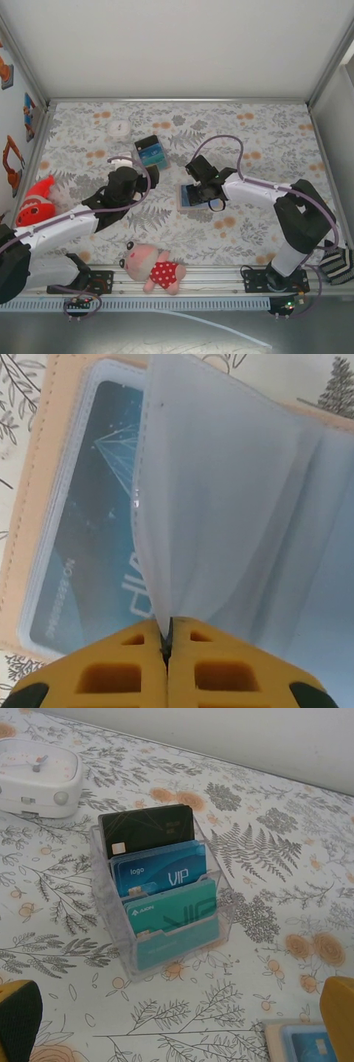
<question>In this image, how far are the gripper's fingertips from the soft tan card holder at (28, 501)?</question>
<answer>About 2.7 inches from the soft tan card holder at (28, 501).</answer>
